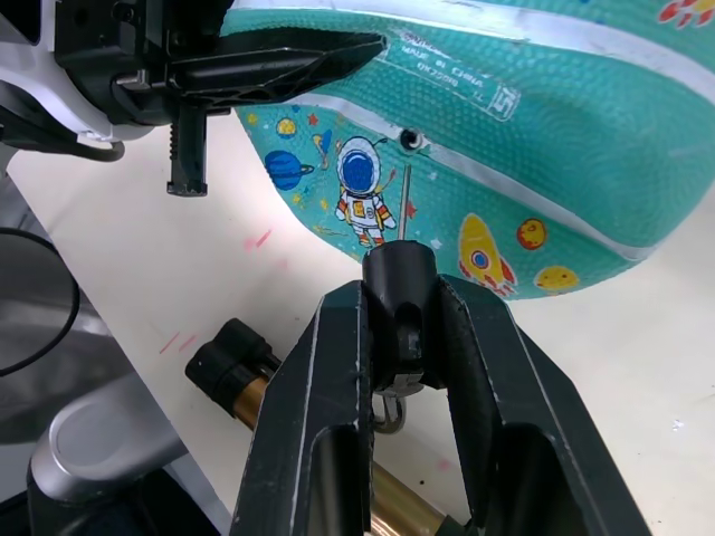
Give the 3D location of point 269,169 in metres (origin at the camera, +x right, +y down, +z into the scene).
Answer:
(-0.036, -0.041, 0.185)

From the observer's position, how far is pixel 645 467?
196mm

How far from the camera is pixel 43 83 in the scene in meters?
0.14

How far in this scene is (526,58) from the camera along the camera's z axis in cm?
9.6

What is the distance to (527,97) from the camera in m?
0.10

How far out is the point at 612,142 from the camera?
0.310ft

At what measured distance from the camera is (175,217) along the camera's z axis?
0.31 meters

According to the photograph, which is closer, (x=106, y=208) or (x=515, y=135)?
(x=515, y=135)

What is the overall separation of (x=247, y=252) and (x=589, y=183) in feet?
0.74

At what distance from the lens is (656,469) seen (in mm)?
195

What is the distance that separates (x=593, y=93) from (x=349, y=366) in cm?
7.6

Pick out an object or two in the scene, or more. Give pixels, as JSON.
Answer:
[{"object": "needle", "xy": [404, 203]}]

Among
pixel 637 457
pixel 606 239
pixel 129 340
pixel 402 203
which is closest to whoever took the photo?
pixel 606 239

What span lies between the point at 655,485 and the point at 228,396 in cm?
21.3

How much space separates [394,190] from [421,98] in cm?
3.3

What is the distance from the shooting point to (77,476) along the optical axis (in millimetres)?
366

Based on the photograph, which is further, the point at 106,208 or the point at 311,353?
the point at 106,208

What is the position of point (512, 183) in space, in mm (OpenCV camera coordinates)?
(42, -23, 120)
